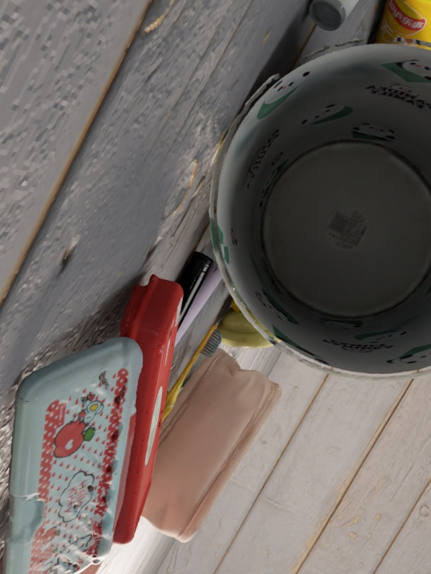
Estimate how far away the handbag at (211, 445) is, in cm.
83.5
